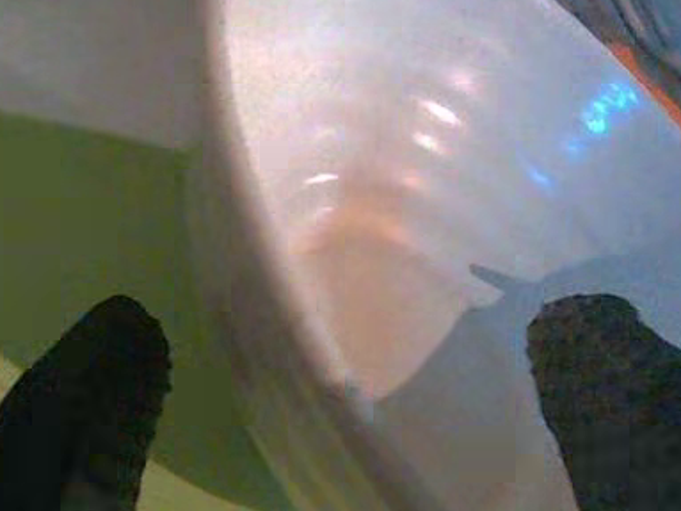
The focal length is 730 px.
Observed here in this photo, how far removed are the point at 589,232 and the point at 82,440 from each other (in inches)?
5.58

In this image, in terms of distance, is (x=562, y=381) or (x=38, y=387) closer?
(x=38, y=387)

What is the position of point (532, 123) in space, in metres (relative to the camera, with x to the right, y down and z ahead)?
(0.045, -0.031, 0.176)

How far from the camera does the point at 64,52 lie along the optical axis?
0.606ft

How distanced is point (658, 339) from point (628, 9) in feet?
1.298

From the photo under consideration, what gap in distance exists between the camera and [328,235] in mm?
162

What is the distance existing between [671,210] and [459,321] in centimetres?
5.9

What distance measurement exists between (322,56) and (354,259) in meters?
0.045

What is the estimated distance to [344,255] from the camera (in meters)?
0.162

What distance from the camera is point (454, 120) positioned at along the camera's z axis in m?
0.174

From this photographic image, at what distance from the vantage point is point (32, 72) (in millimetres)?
173

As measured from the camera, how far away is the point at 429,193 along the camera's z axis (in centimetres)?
17.4

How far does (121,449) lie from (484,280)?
0.110 m

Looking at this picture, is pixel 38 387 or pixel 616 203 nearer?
pixel 38 387

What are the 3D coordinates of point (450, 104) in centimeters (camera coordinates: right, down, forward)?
(2.5, -3.5, 17.2)

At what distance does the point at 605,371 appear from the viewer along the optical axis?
3.50 inches

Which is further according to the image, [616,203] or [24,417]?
[616,203]

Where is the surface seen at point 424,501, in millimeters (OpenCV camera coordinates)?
(8, 25, 74)

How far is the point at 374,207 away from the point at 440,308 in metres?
0.028

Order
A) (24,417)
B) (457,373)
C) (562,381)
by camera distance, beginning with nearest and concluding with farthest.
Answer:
(24,417) → (562,381) → (457,373)

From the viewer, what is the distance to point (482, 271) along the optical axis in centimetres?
17.2

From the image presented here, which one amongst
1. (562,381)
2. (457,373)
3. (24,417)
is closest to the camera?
(24,417)

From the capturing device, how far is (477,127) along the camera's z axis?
0.175m
